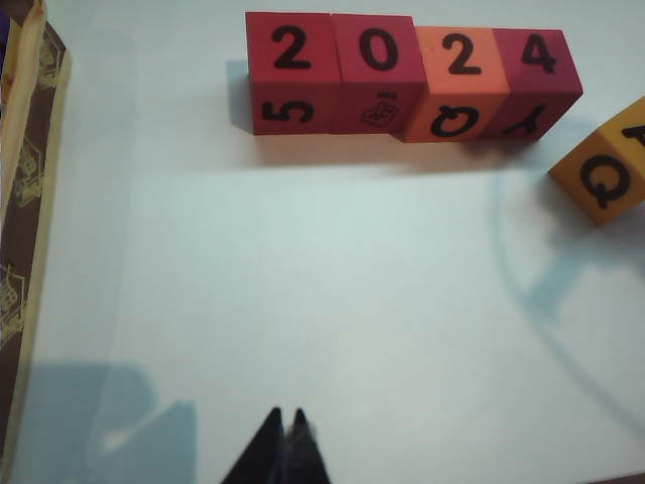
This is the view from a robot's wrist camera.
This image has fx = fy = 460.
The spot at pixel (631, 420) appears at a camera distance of 26.1 centimetres.
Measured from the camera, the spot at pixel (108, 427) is 22.4 centimetres away.
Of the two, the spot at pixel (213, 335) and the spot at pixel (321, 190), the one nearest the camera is the spot at pixel (213, 335).
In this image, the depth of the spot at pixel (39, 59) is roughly 24.9 centimetres.
